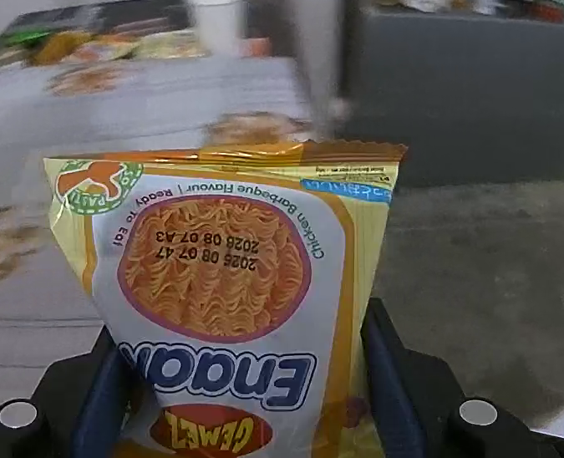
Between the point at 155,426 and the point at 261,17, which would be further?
the point at 261,17

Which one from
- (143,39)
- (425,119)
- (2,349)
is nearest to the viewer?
(2,349)

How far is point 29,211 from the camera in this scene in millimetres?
382

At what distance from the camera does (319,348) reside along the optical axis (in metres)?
0.10

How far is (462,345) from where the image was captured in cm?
82.8

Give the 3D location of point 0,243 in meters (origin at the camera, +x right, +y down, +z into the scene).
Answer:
(-0.216, 0.015, 0.354)

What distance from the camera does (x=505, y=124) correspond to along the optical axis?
1002mm

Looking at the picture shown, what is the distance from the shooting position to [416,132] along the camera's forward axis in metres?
1.01

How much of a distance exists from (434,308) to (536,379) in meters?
0.23

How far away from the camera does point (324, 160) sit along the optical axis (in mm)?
107

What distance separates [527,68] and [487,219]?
0.33 metres

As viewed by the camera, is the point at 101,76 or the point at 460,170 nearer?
the point at 101,76

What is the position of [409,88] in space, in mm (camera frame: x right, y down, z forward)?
(245, -265, 935)

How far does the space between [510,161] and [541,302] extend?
0.35 meters

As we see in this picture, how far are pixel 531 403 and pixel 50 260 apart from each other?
744 mm

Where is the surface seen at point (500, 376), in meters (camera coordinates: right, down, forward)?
(0.364, 0.249, 0.779)

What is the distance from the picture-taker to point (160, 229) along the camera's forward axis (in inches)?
3.97

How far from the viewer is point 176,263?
0.10 meters

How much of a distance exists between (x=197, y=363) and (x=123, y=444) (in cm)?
2.7

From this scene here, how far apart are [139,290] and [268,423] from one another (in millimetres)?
38

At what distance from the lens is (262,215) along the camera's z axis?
0.10 metres

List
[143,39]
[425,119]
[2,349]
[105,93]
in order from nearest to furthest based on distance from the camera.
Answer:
[2,349], [105,93], [143,39], [425,119]

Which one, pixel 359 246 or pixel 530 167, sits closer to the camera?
pixel 359 246
